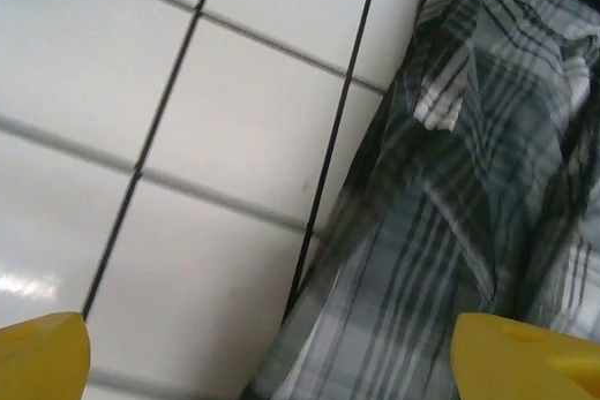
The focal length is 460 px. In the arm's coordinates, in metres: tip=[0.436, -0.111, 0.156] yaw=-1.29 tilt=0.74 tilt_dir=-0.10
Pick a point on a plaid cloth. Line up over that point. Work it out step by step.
Plaid cloth: pixel (472, 179)
Spot straight below the gripper: (171, 296)
Offset right in the picture ~ 0.160 m
Offset up in the picture ~ 0.064 m
Picture right, in the arm's axes = (cos(yaw), sin(yaw)) = (cos(-1.29), sin(-1.29)) = (0.277, -0.961)
Picture up, in the arm's axes = (-sin(yaw), cos(yaw)) = (0.961, 0.277)
Move = offset right * picture right + offset up * picture up = 0.160 * (0.277, -0.961) + 0.064 * (0.961, 0.277) = (0.106, -0.136) m
Target = tip + move = (0.436, -0.111) + (0.106, -0.136) = (0.542, -0.247) m
Length of the move = sqrt(0.106**2 + (-0.136)**2) = 0.172 m
Already lined up (within 0.02 m)? 0.172 >= 0.02, so no
